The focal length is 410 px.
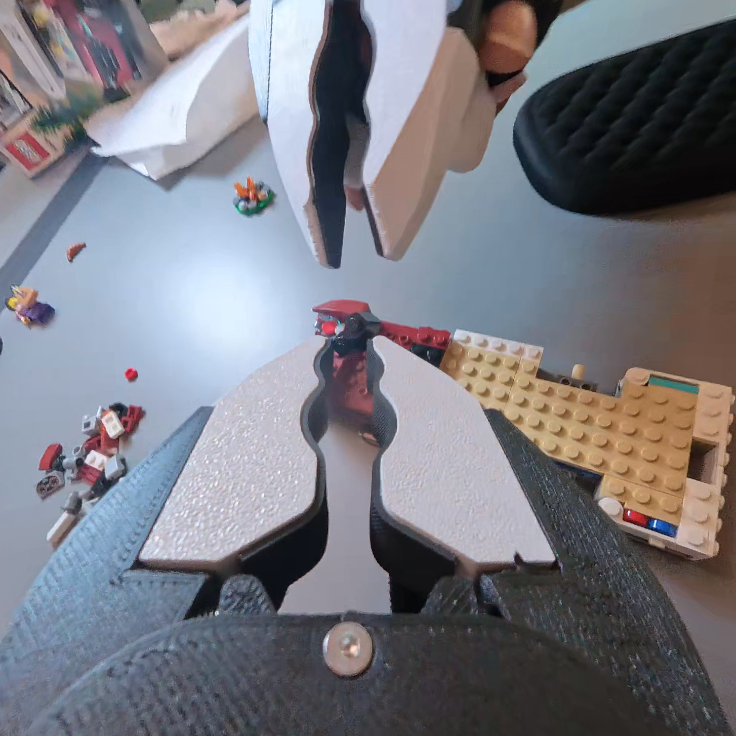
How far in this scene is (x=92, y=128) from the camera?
454 mm

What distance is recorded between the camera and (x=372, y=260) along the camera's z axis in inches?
10.44

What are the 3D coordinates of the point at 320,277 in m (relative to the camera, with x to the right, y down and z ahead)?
(-0.033, -0.061, 0.270)

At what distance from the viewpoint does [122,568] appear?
0.060m

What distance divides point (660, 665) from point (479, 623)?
0.024 meters

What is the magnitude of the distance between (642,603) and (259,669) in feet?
0.176

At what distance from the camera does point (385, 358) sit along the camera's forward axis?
0.114 m

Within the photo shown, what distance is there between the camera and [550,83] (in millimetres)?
274

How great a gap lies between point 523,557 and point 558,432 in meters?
0.115

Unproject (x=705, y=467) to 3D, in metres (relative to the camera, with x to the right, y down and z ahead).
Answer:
(0.125, 0.037, 0.158)

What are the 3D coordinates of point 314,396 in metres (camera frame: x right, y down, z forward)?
(-0.014, 0.007, 0.099)

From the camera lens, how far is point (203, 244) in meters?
0.320

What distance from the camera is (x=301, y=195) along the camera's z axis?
12.9 cm

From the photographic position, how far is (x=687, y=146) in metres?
0.222

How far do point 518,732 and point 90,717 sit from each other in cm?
4.6

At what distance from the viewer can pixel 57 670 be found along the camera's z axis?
49mm

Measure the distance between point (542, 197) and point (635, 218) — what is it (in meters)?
0.052
